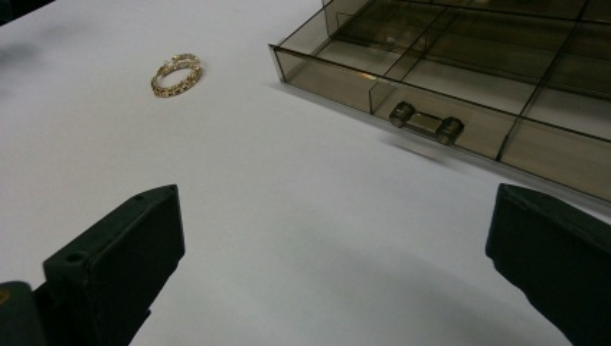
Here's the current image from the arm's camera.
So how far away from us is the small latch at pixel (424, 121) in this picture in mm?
160
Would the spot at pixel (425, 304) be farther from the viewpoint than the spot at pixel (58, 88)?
Nope
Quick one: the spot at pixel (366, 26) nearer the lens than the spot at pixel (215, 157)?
Nope
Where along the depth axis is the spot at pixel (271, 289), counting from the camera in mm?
136
